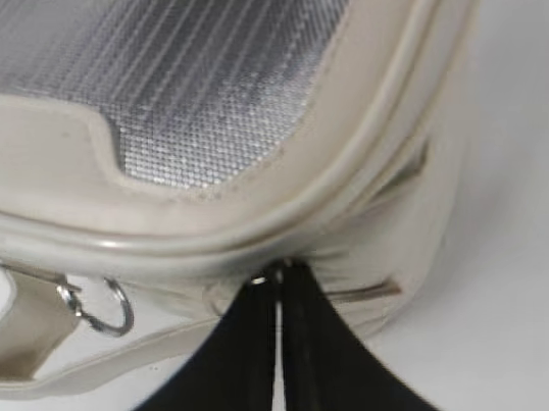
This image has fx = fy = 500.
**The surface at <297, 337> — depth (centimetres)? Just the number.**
8.6

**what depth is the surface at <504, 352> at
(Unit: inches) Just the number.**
6.5

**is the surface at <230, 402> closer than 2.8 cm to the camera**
Nope

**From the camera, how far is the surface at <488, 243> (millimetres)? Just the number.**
177

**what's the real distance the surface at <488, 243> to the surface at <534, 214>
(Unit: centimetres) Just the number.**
1.8

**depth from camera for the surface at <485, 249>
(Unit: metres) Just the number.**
0.177

